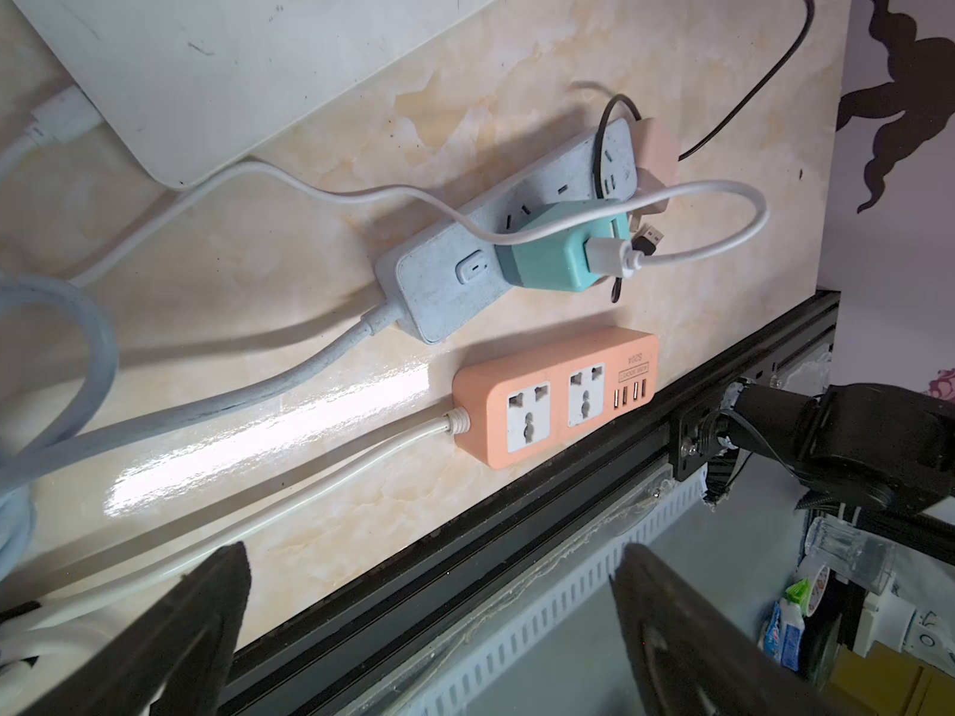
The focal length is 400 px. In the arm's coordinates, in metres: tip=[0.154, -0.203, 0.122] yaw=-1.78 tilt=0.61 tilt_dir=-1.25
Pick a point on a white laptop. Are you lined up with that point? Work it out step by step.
White laptop: at (220, 61)
Spot straight below the gripper: (303, 422)
Offset right in the image ≈ -0.025 m
Offset up in the image ≈ 0.134 m
Image right, in the arm's axes = (cos(yaw), sin(yaw)) = (cos(-1.78), sin(-1.78)) = (-0.208, -0.978)
Image up, in the arm's axes = (-sin(yaw), cos(yaw)) = (0.978, -0.208)
Move = offset right × image right + offset up × image up = -0.025 × (-0.208, -0.978) + 0.134 × (0.978, -0.208) = (0.136, -0.003) m
Goal = tip + move = (0.154, -0.203) + (0.136, -0.003) = (0.290, -0.206) m
Length of the move = √(0.136² + (-0.003)²) = 0.136 m
Lined up (within 0.02 m)? 0.136 ≥ 0.02, so no
